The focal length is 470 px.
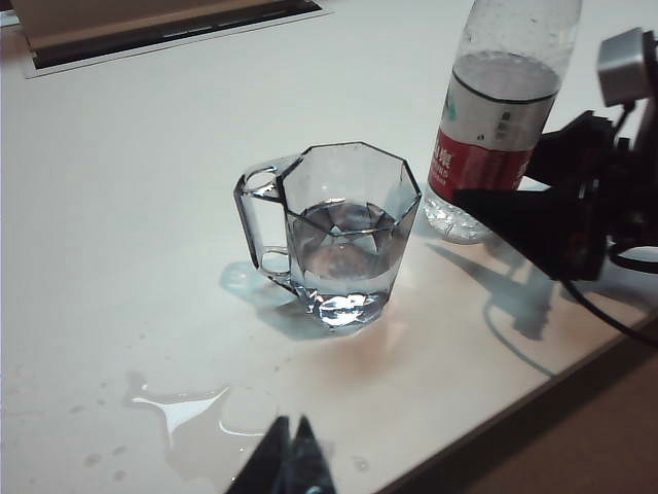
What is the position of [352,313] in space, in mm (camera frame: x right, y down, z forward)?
(9, 43, 307)

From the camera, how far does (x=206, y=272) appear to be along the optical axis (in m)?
0.346

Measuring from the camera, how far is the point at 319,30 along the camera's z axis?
2.018ft

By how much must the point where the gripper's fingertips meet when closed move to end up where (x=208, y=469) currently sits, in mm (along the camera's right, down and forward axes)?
(-61, 83, 161)

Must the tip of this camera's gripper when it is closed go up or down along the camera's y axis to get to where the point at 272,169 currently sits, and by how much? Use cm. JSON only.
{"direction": "up", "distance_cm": 8.4}

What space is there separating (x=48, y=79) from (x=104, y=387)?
1.301 feet

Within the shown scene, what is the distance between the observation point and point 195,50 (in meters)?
0.569

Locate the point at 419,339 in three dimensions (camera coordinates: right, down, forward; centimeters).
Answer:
(5.5, 6.1, 31.3)

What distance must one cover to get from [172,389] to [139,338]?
0.046 metres

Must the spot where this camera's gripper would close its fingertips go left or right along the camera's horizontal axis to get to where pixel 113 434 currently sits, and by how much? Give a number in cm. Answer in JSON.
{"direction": "left", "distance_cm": 11.8}

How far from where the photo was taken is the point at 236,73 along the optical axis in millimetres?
536

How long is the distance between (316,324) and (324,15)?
1.624ft

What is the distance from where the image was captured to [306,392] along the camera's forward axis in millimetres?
286

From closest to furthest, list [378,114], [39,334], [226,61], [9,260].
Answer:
[39,334], [9,260], [378,114], [226,61]

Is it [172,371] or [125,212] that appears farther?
[125,212]

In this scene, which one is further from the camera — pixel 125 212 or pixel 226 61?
pixel 226 61

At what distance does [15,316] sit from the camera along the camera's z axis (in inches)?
12.44

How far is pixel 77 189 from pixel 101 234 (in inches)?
2.47

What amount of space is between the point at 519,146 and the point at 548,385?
0.154 m

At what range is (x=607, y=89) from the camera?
27.0cm

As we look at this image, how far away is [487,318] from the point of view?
32.5 centimetres

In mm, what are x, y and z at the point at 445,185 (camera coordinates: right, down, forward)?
(79, -46, 344)

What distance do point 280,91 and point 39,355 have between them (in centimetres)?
34.8

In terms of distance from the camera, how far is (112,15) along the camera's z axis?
60.0 centimetres

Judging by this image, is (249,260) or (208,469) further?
(249,260)

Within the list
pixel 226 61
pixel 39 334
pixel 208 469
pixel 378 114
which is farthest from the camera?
pixel 226 61

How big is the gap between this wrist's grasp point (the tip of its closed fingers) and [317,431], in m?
0.189
